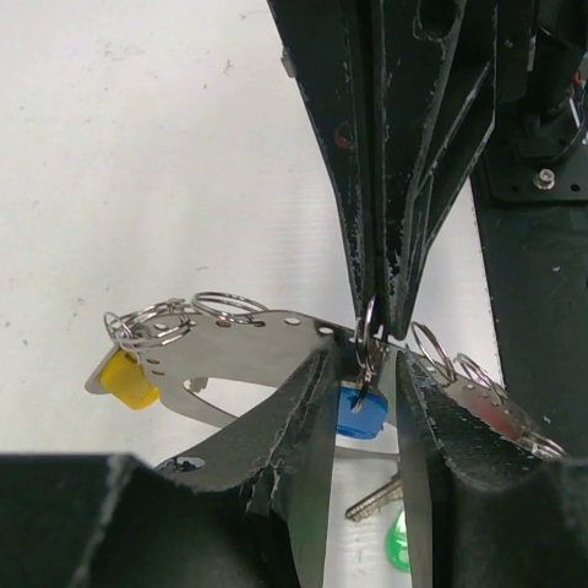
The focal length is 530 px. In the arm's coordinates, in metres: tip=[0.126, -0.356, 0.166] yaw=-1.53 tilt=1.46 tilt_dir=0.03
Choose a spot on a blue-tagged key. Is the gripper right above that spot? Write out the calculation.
Blue-tagged key: at (361, 423)
Going straight down, the gripper lands at: (365, 365)
Gap right in the picture: about 0.000 m
Gap up in the picture: about -0.008 m
Picture right, in the arm's axes = (cos(yaw), sin(yaw)) = (cos(-1.53), sin(-1.53)) = (0.041, -0.999)
Picture up, in the arm's axes = (-sin(yaw), cos(yaw)) = (0.999, 0.041)
Move = gap right * picture right + gap up * picture up = 0.000 * (0.041, -0.999) + (-0.008) * (0.999, 0.041) = (-0.008, 0.000) m
Target = tip + move = (0.126, -0.356) + (-0.008, 0.000) = (0.118, -0.356) m
Length of the move = sqrt((-0.008)^2 + 0.000^2) = 0.008 m
Lined up (within 0.02 m)? 0.008 < 0.02, so yes
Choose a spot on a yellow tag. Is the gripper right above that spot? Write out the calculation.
Yellow tag: at (124, 380)
Going straight down, the gripper lands at: (365, 365)
Gap right in the picture: about -0.074 m
Gap up in the picture: about 0.003 m
Picture right, in the arm's axes = (cos(yaw), sin(yaw)) = (cos(-1.53), sin(-1.53)) = (0.041, -0.999)
Picture up, in the arm's axes = (-sin(yaw), cos(yaw)) = (0.999, 0.041)
Move = gap right * picture right + gap up * picture up = -0.074 * (0.041, -0.999) + 0.003 * (0.999, 0.041) = (0.000, 0.074) m
Target = tip + move = (0.126, -0.356) + (0.000, 0.074) = (0.126, -0.282) m
Length of the move = sqrt(0.000^2 + 0.074^2) = 0.074 m
Lined up (within 0.02 m)? 0.074 >= 0.02, so no
